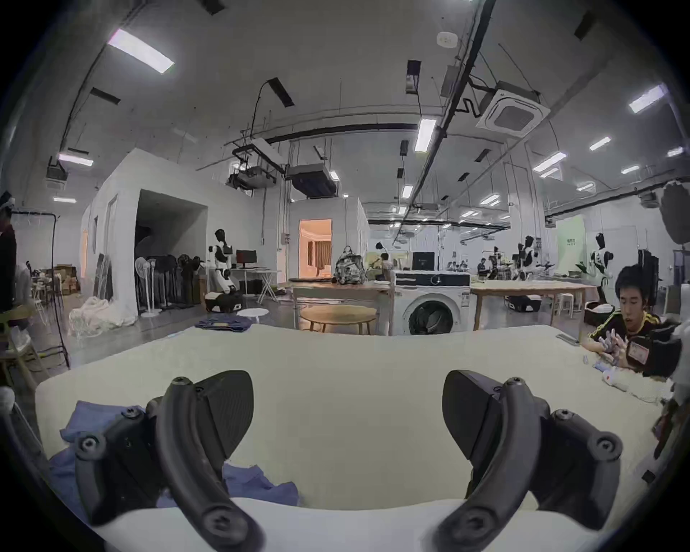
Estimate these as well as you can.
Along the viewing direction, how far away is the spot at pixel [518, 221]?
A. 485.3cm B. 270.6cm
A
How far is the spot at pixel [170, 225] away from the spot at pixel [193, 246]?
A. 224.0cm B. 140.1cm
B
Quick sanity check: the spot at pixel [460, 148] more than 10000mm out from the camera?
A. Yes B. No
B
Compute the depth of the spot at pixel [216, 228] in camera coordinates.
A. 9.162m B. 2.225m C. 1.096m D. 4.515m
D
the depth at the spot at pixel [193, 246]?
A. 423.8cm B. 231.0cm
A
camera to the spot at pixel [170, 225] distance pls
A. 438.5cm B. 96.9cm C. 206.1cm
A
